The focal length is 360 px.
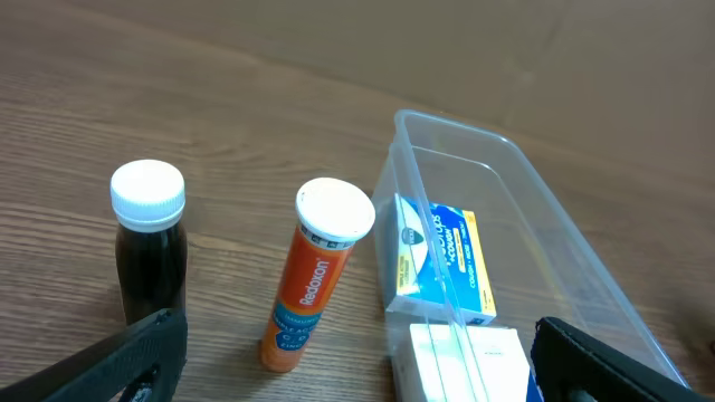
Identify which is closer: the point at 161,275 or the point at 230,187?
the point at 161,275

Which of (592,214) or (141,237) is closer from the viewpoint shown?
(141,237)

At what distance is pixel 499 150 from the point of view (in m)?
0.35

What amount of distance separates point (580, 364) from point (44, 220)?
320mm

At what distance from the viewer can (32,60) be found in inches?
14.78

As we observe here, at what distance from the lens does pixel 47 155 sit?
11.52 inches

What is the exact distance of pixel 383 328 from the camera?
27.5 cm

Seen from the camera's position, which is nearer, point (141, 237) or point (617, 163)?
point (141, 237)

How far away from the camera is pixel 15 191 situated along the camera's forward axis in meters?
0.26

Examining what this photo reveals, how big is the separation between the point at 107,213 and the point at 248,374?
0.16 metres

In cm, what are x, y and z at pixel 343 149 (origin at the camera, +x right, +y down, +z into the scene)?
(-1.9, -6.4, 43.9)

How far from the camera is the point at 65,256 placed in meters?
0.24

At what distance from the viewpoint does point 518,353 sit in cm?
24.3

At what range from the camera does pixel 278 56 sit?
1.855 ft

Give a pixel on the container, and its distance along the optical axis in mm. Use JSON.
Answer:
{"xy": [525, 190], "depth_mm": 330}

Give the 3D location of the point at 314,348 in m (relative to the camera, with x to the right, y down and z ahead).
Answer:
(-0.030, 0.100, 0.246)

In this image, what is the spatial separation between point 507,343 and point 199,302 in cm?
21.1

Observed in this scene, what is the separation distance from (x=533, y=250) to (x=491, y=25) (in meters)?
0.41
